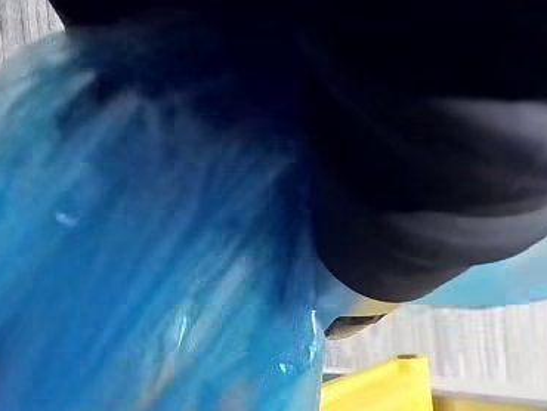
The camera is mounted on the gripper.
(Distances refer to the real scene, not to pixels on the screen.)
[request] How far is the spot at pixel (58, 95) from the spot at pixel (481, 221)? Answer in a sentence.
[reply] In the real scene, the spot at pixel (58, 95) and the spot at pixel (481, 221) are separated by 7.2 centimeters, point to point.
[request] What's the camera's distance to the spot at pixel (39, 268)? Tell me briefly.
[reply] The spot at pixel (39, 268) sits 8.4 centimeters from the camera.
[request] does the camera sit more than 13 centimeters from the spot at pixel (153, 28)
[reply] no
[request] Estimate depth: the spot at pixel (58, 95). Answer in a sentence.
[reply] Measured from the camera, the spot at pixel (58, 95) is 8.3 centimeters away.
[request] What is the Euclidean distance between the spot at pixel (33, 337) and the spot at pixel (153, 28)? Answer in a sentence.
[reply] The spot at pixel (153, 28) lies at a distance from the spot at pixel (33, 337) of about 5.6 centimeters.
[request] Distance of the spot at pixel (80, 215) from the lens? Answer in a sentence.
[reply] In this image, the depth of the spot at pixel (80, 215) is roughly 8.4 centimeters.
